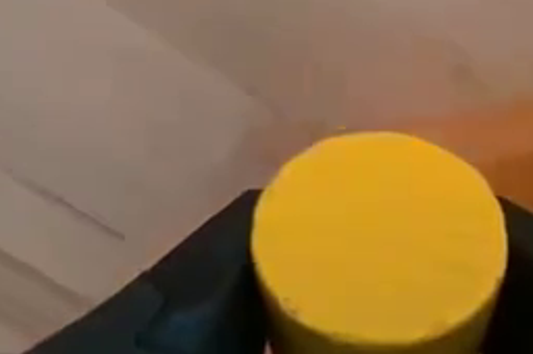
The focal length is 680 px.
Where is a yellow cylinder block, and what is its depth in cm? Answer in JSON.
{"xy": [377, 248], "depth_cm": 7.5}
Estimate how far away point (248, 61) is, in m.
0.226
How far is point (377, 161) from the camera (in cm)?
8.4
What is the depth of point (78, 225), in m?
0.238
